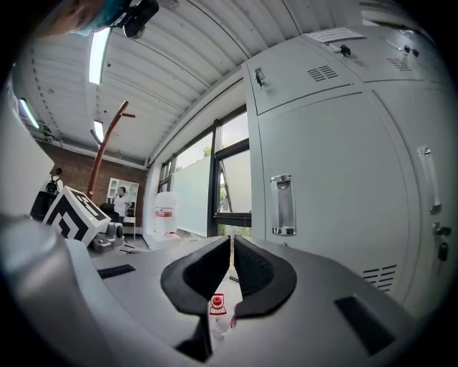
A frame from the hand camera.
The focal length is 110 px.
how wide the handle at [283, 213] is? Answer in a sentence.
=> My estimate is 38 millimeters.
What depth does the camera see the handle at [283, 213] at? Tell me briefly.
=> Roughly 174 millimeters.
